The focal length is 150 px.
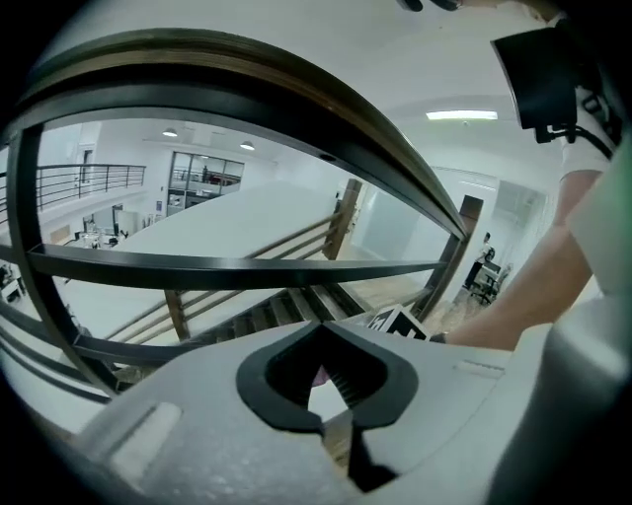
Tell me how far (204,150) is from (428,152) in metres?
7.234

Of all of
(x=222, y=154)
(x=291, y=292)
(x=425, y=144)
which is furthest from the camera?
(x=222, y=154)

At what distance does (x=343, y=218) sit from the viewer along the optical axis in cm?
190.9

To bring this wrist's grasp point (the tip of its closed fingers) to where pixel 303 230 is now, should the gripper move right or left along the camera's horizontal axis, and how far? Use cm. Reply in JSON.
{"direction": "left", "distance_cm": 15.2}

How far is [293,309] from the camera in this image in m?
1.719

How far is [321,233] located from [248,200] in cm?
96.9

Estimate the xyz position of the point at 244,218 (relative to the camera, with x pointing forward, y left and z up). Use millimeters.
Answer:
(1452, 744, 318)

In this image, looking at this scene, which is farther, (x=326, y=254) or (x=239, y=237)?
(x=326, y=254)

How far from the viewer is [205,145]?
355.3 centimetres

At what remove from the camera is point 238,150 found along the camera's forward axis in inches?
188.54

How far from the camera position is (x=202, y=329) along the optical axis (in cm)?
155.4

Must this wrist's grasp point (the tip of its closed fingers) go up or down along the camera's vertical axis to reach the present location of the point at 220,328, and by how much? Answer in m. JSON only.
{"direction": "down", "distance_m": 0.959}

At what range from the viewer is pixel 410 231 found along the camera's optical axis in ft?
9.067

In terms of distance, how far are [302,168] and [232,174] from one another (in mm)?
4014

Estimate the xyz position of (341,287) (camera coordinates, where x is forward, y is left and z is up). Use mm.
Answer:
(1667, -293, -446)

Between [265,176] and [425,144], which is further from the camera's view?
[265,176]

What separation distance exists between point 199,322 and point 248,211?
1551mm

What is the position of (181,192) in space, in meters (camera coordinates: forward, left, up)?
(4.838, 5.730, 2.397)

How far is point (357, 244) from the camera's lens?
3.753m

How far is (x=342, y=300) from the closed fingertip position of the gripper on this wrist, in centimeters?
164.7

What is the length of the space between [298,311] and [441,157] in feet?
12.070

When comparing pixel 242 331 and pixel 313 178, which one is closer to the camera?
pixel 242 331

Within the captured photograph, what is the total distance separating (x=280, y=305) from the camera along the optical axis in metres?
1.749

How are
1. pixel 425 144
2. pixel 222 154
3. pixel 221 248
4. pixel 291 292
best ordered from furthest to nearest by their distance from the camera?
pixel 222 154
pixel 425 144
pixel 291 292
pixel 221 248

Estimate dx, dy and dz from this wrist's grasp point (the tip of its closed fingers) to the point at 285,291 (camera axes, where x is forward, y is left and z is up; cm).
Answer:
(174.9, 39.3, -49.8)

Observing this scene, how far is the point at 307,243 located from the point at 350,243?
6.794 feet

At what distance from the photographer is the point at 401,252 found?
290.2cm
